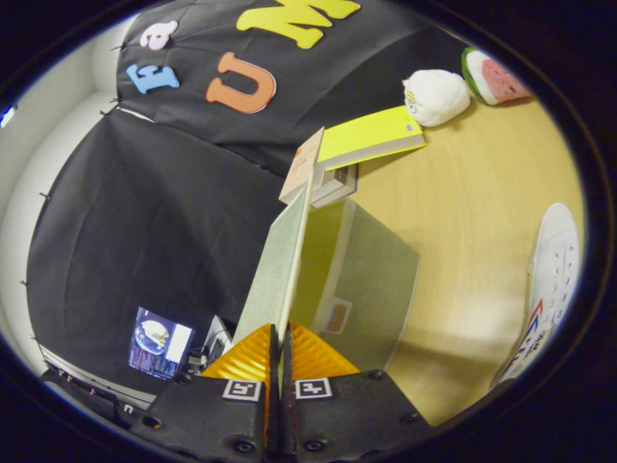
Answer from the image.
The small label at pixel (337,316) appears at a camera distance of 18.9 cm.
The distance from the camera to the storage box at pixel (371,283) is 22.4 cm.
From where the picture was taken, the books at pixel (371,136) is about 44.0 cm away.
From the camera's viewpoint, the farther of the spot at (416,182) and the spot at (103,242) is the spot at (103,242).
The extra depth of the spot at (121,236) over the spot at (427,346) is 54.2 cm.
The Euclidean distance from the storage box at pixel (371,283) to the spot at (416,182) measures 29.1 cm.
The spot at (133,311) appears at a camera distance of 72.8 cm.
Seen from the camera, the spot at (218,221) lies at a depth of 98.7 cm.
